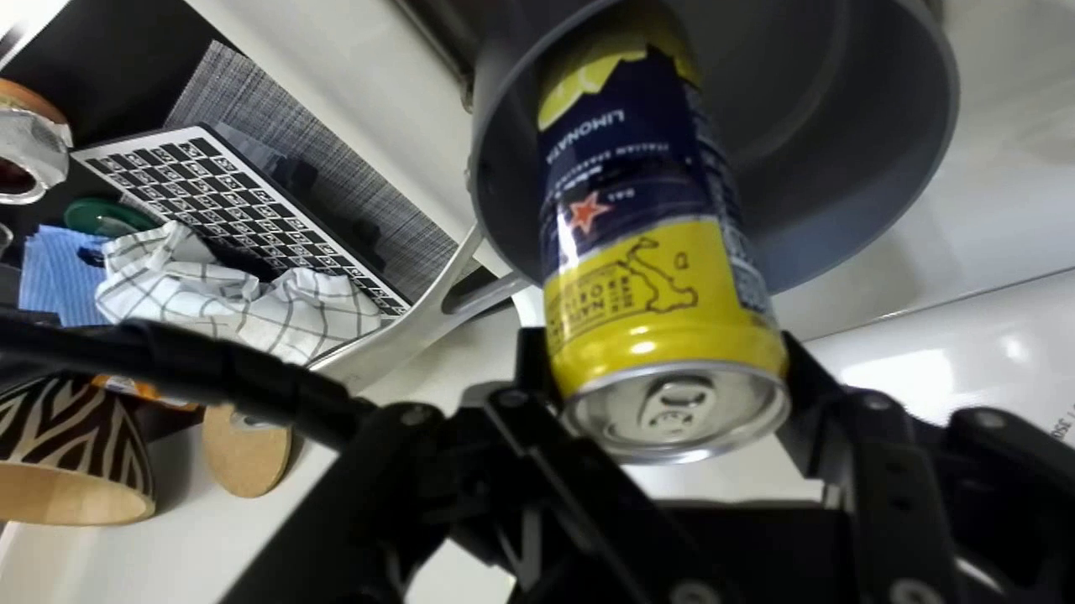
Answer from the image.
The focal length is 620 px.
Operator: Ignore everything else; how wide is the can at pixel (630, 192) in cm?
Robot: 5.1
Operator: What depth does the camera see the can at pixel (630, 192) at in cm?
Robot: 15.2
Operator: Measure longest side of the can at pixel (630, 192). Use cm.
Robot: 11.9
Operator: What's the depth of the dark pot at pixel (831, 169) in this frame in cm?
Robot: 26.4
